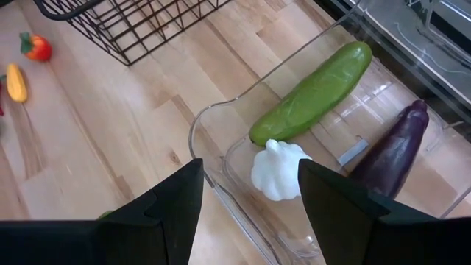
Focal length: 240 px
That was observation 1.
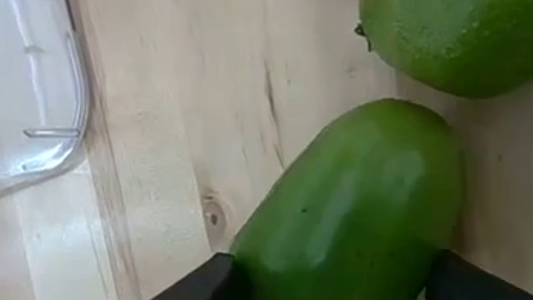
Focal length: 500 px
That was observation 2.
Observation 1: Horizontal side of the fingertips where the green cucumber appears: right
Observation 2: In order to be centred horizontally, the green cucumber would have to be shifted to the left.
